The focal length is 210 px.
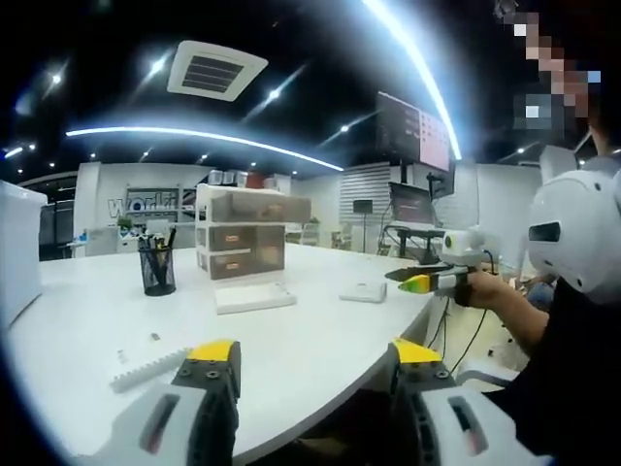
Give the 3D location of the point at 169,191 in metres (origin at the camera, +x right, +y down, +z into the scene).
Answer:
(-3.566, -1.327, 3.971)

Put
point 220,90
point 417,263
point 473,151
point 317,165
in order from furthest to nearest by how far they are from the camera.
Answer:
point 317,165
point 473,151
point 220,90
point 417,263

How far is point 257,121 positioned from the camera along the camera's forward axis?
10.126 ft

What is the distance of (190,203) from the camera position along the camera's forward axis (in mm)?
4385

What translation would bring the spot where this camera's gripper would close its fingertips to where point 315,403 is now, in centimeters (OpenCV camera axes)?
(0.4, 8.2, 1.1)

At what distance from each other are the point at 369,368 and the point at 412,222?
98.2 centimetres

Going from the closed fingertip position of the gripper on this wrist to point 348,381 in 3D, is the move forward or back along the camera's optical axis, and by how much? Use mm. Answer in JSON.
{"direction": "forward", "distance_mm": 39}

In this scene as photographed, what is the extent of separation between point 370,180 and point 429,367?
5722mm

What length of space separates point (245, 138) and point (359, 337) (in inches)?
171.94

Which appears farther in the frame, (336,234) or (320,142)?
(336,234)

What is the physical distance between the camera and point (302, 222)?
49.6cm

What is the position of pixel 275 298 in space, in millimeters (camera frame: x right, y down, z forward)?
(-68, 92, 343)

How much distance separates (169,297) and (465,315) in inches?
101.77

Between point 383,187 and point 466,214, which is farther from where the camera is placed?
point 383,187

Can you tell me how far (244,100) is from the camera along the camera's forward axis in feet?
7.809

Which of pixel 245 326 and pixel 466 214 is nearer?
pixel 245 326

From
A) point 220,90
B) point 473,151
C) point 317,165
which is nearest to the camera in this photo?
point 220,90

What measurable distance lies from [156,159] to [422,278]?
5742mm

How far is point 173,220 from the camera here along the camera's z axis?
4.065 meters

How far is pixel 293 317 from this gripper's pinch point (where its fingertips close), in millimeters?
194

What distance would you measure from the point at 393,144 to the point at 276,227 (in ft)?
2.408

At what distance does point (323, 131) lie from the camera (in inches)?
142.20

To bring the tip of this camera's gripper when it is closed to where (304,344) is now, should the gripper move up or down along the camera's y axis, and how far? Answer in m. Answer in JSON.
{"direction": "down", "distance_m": 0.071}

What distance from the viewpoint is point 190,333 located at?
0.730ft

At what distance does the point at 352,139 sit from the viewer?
3.912 metres

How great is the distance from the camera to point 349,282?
1.637 feet

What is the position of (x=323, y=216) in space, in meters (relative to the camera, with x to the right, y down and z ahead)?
(0.268, -0.846, 5.980)
